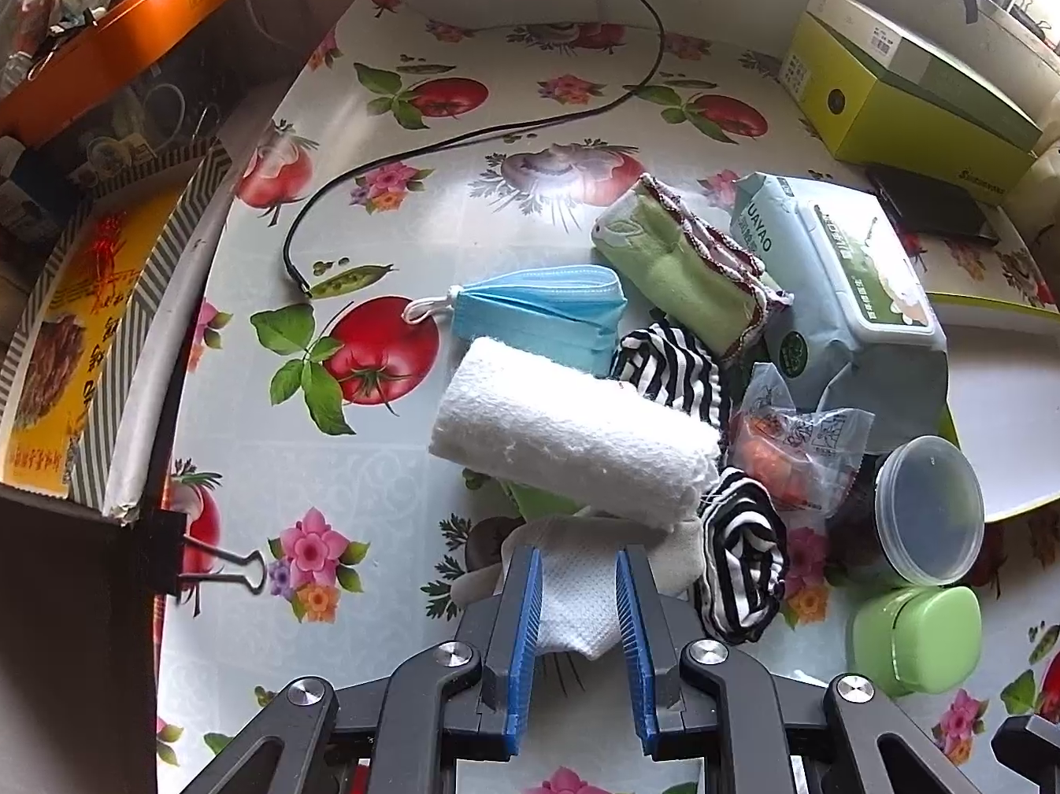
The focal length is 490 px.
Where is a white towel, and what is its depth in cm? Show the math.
Position in the image: (518, 415)
Opposite edges: (445, 392), (713, 483)
Span in pixels = √((713 − 445)² + (483 − 392)²) = 283 px
True span ≈ 10.2 cm
Depth = focal length × true span / span in pixels = 490 × 10.2 / 283 = 17.7 cm
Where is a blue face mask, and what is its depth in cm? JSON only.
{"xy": [561, 312], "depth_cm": 23.0}
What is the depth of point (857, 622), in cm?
20.4
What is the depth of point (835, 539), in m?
0.23
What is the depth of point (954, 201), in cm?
33.0
